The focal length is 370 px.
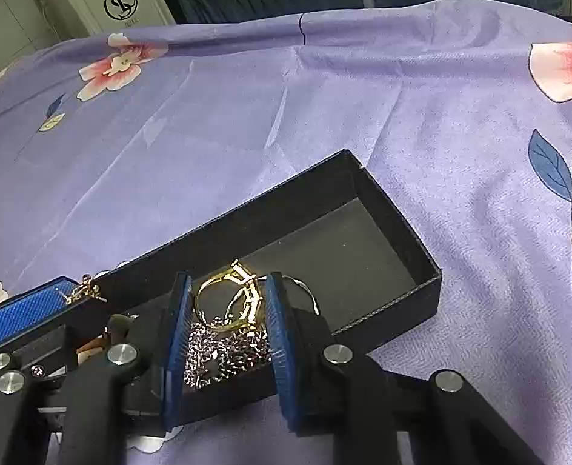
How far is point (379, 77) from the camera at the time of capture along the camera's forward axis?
28.7 centimetres

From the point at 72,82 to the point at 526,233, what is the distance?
0.639 metres

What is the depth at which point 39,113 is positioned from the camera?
48.4cm

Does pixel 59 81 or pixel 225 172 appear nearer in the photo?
pixel 225 172

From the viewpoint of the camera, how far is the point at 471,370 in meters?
0.152

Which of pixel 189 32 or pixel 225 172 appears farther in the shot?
pixel 189 32

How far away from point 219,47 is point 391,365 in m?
0.376

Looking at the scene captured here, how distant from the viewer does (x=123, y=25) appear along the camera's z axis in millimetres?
1138

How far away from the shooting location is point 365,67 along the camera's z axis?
11.42 inches

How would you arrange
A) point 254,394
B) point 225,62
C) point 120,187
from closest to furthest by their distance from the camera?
point 254,394 → point 120,187 → point 225,62

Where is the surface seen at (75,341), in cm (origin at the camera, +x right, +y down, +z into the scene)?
(-7.6, 4.3, 11.9)

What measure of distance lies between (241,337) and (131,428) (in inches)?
5.40

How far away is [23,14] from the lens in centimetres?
122.2

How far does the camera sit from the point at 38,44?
135.8 centimetres

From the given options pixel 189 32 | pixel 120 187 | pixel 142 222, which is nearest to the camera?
pixel 142 222

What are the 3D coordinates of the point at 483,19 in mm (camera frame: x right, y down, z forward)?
(193, -185, 269)

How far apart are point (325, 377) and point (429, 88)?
254mm

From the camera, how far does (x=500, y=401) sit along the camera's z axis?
0.446 feet

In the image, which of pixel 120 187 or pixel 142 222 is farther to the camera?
pixel 120 187

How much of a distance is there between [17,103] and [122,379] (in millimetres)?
701

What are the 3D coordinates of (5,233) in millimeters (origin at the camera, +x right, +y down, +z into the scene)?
(-307, 10, 329)

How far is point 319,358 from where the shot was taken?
85 mm

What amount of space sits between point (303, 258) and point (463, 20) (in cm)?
26.5
